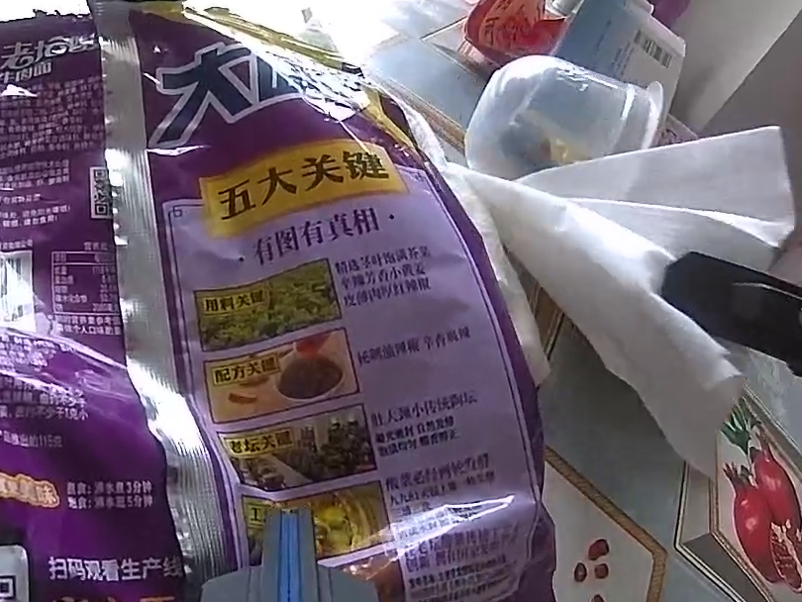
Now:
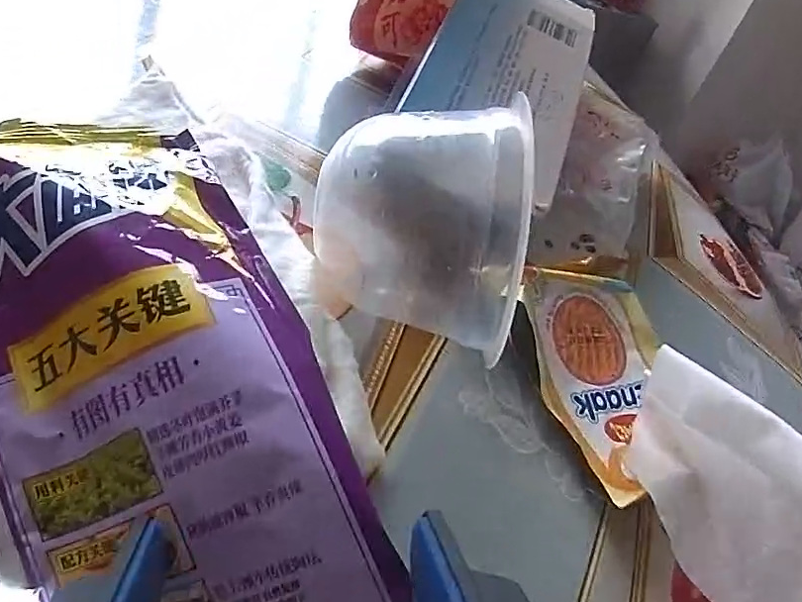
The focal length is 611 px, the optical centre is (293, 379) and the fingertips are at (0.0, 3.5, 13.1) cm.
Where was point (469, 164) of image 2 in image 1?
[608, 116]
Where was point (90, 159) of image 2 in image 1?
[289, 57]
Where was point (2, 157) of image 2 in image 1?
[216, 30]
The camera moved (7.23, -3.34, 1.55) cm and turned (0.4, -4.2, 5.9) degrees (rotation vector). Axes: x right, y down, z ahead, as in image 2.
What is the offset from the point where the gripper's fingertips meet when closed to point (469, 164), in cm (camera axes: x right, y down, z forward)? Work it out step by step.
In image 1: (608, 116)
Lens distortion: too large to triangulate
Depth ≈ 14.6 cm
Right of the camera ≈ 4.5 cm
Down from the camera ≈ -5.5 cm
Offset = (right, down, depth) - fingertips = (4.5, -5.5, 14.6) - (0.0, 3.5, 13.1) = (4.5, -9.0, 1.5) cm
Between the fingers? no
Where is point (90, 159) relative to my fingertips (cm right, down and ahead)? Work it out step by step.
In image 1: (289, 57)
Lens distortion: too large to triangulate
Depth ≈ 15.6 cm
Right of the camera ≈ -5.7 cm
Down from the camera ≈ -6.1 cm
Offset = (right, down, depth) - fingertips = (-5.7, -6.1, 15.6) - (0.0, 3.5, 13.1) = (-5.7, -9.6, 2.5) cm
Between the fingers? no
